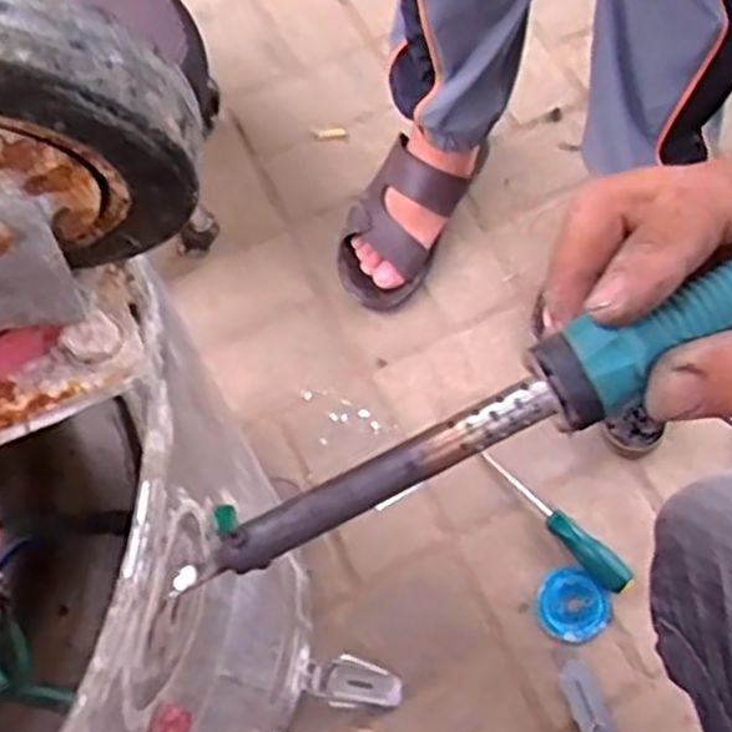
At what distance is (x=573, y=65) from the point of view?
1.048m

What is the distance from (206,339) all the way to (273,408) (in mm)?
117

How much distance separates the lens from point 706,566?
23.17 inches

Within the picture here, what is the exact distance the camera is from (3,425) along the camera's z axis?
0.919ft

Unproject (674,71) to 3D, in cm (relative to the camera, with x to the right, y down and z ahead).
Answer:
(26.6, -25.5, 71.9)

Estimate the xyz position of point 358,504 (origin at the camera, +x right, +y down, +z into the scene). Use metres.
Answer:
(-0.001, 0.036, 0.229)

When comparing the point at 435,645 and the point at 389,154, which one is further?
the point at 389,154

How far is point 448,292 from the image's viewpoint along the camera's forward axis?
0.951 meters

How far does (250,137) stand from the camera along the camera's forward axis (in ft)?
3.420

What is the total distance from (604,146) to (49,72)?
71.2 cm

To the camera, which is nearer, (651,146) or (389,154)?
(651,146)

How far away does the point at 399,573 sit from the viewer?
842mm

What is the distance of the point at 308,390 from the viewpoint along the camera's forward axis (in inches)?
36.48

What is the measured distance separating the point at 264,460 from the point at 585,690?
14.72 inches

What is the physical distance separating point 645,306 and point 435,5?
634mm

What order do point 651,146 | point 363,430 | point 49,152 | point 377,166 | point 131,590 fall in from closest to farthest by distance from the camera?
point 49,152
point 131,590
point 651,146
point 363,430
point 377,166

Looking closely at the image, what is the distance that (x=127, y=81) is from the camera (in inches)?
7.77

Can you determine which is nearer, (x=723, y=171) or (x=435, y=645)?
(x=723, y=171)

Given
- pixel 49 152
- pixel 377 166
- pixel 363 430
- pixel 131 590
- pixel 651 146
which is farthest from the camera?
pixel 377 166

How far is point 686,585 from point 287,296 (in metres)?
0.544

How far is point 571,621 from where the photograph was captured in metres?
0.804

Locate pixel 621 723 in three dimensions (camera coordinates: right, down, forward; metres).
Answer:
(0.229, 0.319, 0.766)

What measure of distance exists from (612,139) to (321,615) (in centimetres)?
52.3
